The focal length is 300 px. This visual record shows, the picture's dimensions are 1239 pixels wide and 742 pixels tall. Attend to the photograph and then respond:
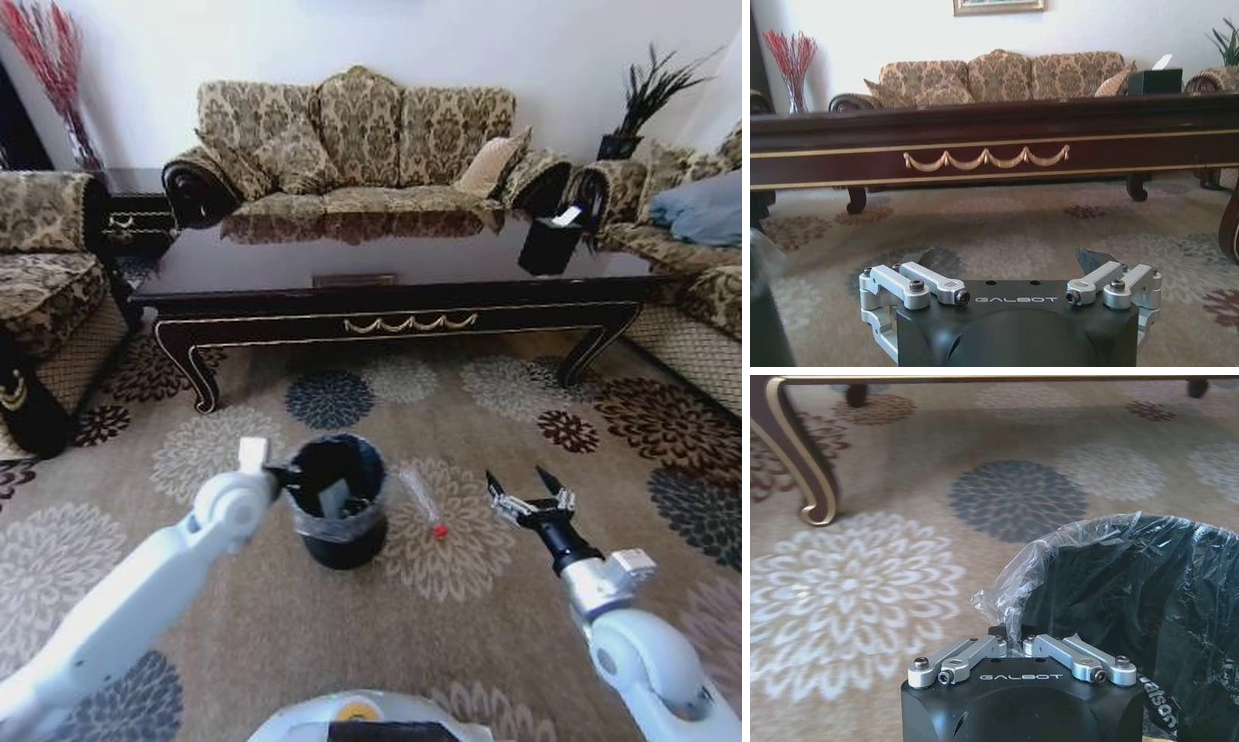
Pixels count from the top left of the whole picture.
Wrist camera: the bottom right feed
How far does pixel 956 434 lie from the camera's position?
1.044 meters

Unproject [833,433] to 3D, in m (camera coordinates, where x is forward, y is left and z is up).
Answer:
(1.008, 0.547, 0.439)

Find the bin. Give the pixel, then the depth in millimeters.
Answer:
[1147,603], 234 millimeters

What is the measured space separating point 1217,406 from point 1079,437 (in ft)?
2.571

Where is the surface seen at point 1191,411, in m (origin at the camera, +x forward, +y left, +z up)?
(1.288, -0.842, 0.650)

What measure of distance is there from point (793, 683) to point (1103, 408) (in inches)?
54.80

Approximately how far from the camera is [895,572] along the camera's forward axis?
2.055 feet

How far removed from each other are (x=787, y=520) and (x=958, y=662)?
767mm

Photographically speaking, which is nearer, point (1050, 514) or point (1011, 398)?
point (1050, 514)

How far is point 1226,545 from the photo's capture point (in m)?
0.213

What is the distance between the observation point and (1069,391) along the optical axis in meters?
1.386

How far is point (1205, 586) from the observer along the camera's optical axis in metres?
0.221

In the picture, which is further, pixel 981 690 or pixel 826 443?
pixel 826 443

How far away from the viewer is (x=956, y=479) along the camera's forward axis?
2.831ft

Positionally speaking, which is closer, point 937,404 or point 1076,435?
point 1076,435

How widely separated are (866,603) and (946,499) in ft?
1.151

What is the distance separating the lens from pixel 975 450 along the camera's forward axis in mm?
978

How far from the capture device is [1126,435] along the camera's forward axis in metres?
1.110
